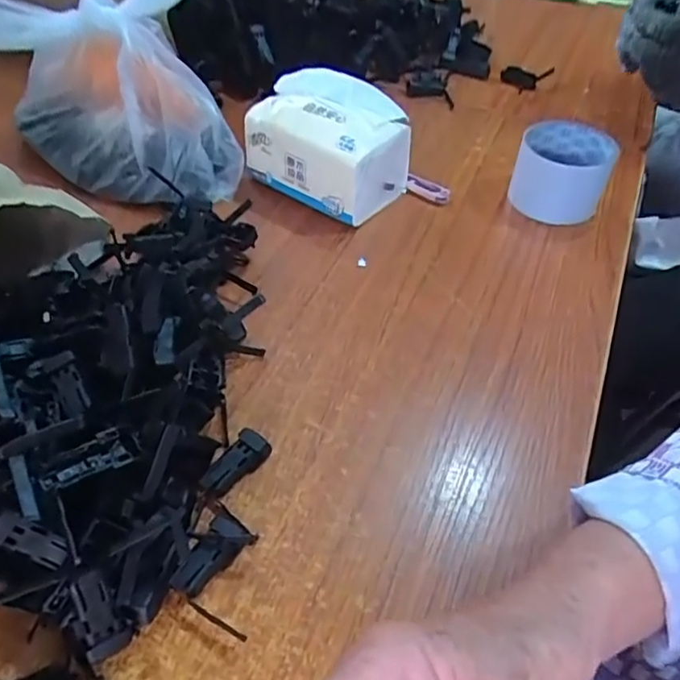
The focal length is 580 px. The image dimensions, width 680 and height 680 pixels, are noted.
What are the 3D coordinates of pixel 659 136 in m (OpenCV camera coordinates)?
(0.457, -0.291, 0.832)

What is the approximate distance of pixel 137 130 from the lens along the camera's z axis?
1.697 feet

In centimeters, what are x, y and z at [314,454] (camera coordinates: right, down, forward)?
(-1.6, 7.3, 37.2)

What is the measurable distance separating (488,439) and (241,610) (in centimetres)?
18.7

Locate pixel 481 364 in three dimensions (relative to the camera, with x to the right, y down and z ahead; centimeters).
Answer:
(10.5, 1.8, 43.3)

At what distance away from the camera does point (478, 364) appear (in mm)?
433

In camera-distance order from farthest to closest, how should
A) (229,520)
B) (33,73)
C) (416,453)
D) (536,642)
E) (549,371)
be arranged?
(33,73) → (549,371) → (416,453) → (229,520) → (536,642)

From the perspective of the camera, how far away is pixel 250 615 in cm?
30.7

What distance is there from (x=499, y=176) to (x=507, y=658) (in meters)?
0.503

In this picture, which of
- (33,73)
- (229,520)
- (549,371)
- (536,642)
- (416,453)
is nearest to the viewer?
(536,642)

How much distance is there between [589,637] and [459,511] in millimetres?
139

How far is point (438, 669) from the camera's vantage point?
0.193 metres

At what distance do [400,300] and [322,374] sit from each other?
9.8 centimetres

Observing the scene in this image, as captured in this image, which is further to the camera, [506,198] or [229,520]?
[506,198]

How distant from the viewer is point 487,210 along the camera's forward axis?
0.568m

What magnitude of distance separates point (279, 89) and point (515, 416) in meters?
0.364

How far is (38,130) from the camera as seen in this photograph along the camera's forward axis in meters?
0.565

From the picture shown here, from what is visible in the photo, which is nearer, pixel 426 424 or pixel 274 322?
pixel 426 424

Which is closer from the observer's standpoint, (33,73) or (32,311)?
(32,311)

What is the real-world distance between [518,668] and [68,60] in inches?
22.74

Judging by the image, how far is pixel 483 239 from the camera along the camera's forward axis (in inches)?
21.01

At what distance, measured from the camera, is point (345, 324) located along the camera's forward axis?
45.0 cm

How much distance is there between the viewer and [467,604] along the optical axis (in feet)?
1.021
